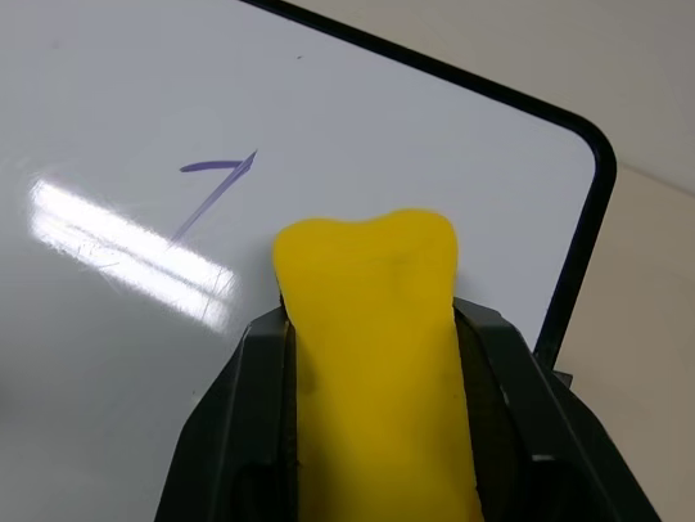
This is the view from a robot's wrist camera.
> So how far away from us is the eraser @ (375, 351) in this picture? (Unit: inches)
about 3.5 in
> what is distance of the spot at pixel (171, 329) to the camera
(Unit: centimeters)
about 10.8 cm
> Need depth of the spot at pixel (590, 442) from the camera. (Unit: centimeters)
about 6.6 cm
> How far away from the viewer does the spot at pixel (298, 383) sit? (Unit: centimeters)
about 8.6 cm
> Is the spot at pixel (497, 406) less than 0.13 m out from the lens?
yes
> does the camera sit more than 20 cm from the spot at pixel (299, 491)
no
